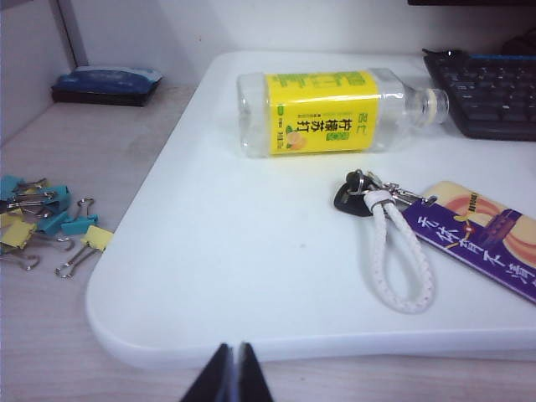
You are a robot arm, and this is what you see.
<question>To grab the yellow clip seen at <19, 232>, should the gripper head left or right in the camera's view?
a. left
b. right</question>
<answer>a</answer>
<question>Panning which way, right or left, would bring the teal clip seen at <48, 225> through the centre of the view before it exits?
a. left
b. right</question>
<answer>a</answer>
